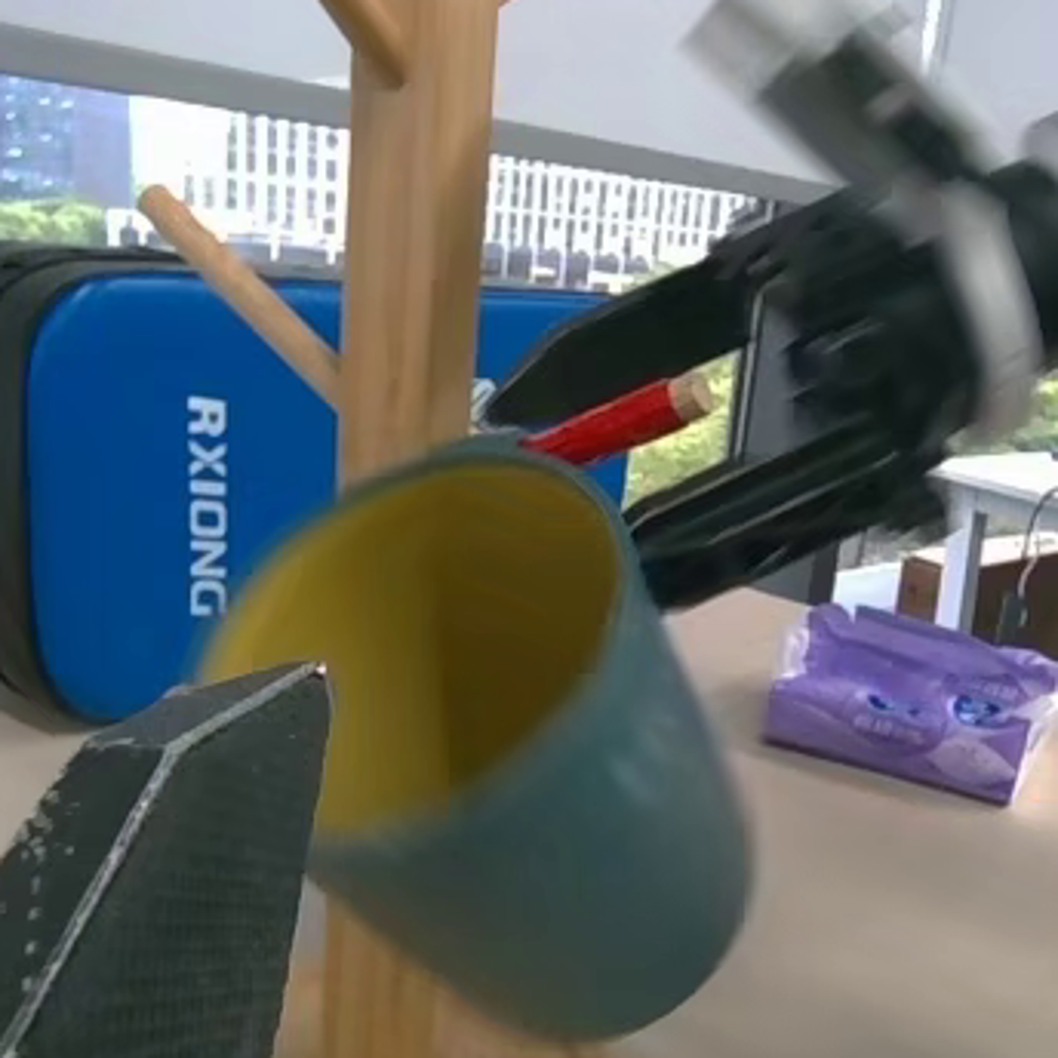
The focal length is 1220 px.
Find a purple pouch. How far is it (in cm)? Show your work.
Location: (908, 699)
Edges: (781, 665), (1043, 735)
Apparent span = √((1043 - 781)² + (735 - 665)²) = 271 px
True span ≈ 12.0 cm
Distance from the camera = focal length · true span / apparent span = 1220 · 12.0 / 271 = 54.0 cm
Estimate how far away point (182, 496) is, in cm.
48.6
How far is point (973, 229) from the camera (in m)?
0.241
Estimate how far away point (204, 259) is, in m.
0.255
